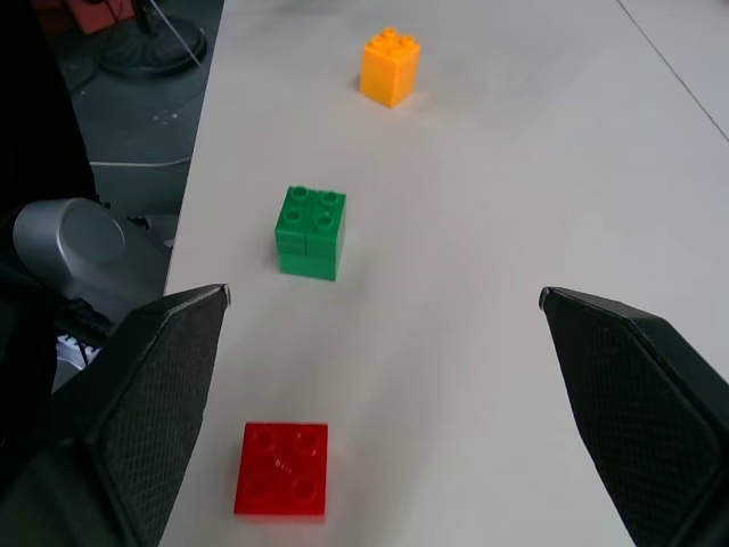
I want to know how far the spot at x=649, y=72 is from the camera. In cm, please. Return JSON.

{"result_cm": 37.9}

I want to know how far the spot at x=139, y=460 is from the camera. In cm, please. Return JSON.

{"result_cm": 6.0}

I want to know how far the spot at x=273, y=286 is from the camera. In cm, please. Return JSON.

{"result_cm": 24.2}

